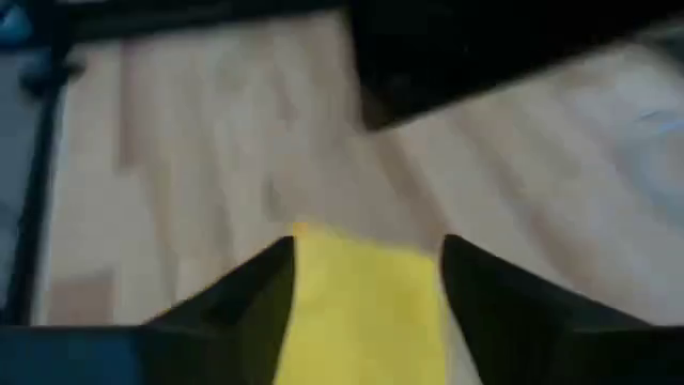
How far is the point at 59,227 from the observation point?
0.28 metres

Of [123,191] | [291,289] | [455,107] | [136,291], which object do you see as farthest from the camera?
[455,107]

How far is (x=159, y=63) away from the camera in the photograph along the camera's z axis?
39.3 cm

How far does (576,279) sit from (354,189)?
196mm

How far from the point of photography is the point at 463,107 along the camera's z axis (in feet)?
1.26

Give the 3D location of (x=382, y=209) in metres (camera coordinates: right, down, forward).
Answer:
(0.036, 0.014, 0.305)

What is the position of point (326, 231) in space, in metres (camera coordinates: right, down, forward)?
(-0.012, 0.032, 0.290)

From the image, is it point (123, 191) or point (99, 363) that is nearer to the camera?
point (99, 363)

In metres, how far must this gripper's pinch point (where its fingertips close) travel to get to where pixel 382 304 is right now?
0.16

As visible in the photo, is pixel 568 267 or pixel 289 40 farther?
pixel 289 40

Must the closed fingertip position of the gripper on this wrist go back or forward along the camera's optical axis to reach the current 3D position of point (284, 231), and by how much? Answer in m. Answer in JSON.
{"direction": "forward", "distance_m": 0.178}

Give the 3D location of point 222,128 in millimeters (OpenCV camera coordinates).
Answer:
(-117, -64, 345)

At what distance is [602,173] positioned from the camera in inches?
13.47

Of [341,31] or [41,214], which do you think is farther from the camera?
[341,31]

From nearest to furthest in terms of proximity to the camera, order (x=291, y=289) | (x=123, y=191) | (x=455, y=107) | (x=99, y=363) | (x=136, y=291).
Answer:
(x=99, y=363), (x=291, y=289), (x=136, y=291), (x=123, y=191), (x=455, y=107)

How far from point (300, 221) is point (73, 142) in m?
0.23

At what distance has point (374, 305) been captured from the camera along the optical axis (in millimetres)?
258

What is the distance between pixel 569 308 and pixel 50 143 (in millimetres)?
414

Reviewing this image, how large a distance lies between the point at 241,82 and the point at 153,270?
219 millimetres

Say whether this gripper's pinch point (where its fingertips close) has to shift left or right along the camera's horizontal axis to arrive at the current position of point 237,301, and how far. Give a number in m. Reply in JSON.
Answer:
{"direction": "left", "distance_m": 0.030}

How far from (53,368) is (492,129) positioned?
1.284ft

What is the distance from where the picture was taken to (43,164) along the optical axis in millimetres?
310

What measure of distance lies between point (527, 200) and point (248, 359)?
1.046ft

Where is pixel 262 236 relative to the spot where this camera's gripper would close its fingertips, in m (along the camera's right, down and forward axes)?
(-0.074, 0.017, 0.174)

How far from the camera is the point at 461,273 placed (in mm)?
93

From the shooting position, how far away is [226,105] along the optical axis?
0.36 m

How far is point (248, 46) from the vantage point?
16.52 inches
